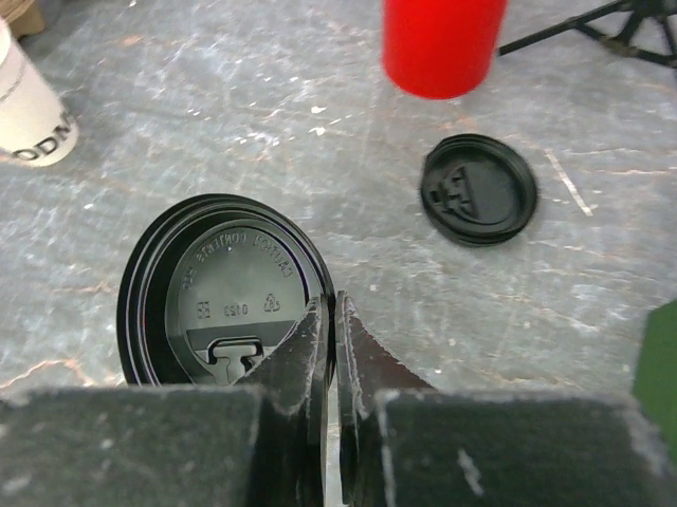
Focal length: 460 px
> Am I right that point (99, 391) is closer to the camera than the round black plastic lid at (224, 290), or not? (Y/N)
Y
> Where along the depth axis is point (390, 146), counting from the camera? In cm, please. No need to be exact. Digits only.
41
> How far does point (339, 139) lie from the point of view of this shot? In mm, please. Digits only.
418
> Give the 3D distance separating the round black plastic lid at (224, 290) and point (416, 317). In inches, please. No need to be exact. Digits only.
8
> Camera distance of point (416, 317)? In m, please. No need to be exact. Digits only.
0.35
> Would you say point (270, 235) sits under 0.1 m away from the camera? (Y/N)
N
